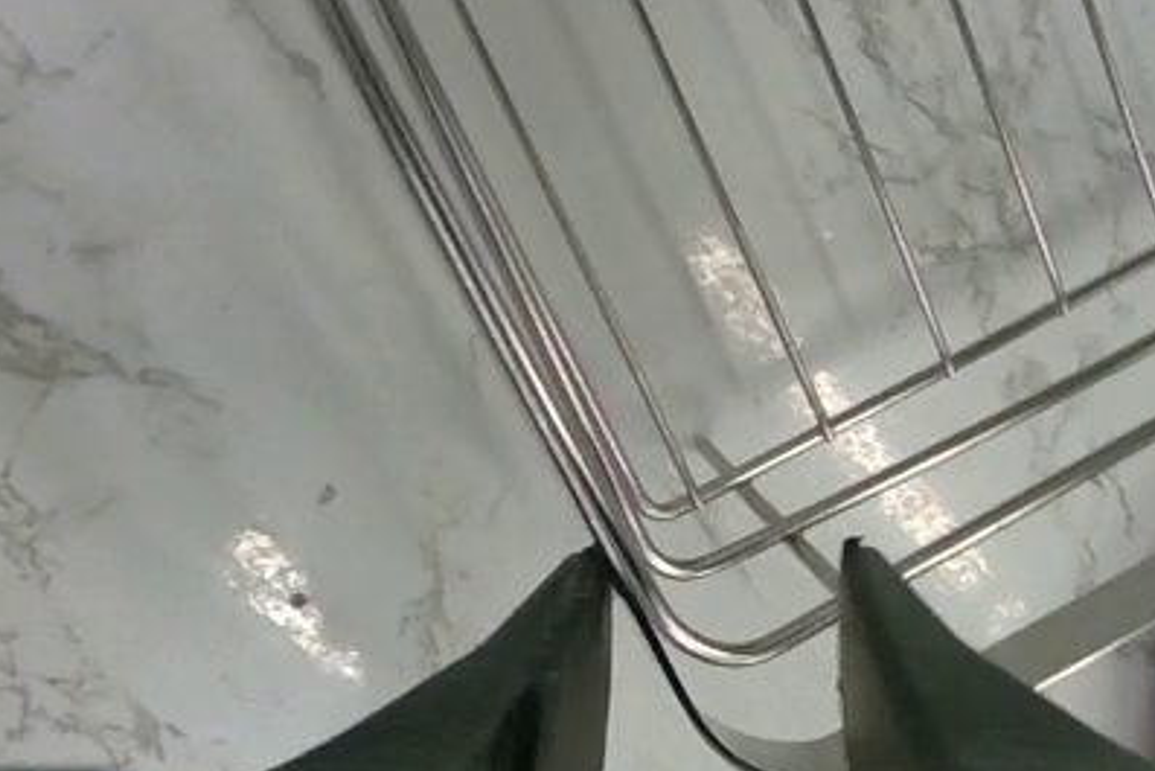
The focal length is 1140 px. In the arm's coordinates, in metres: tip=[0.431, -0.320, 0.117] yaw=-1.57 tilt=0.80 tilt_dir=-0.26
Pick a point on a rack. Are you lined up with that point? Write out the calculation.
Rack: at (717, 446)
Spot straight below the gripper: (613, 470)
Error right in the picture ≈ 0.024 m
Error up in the picture ≈ 0.004 m
Picture right, in the arm's axes = (cos(yaw), sin(yaw)) = (cos(-1.57), sin(-1.57)) = (0.001, -1.000)
Picture up, in the arm's axes = (-sin(yaw), cos(yaw)) = (1.000, 0.001)
Move = error right * picture right + error up * picture up = 0.024 * (0.001, -1.000) + 0.004 * (1.000, 0.001) = (0.004, -0.024) m
Goal = tip + move = (0.431, -0.320) + (0.004, -0.024) = (0.435, -0.344) m
Length of the move = sqrt(0.004^2 + (-0.024)^2) = 0.024 m
Lined up (within 0.02 m)? 0.024 >= 0.02, so no
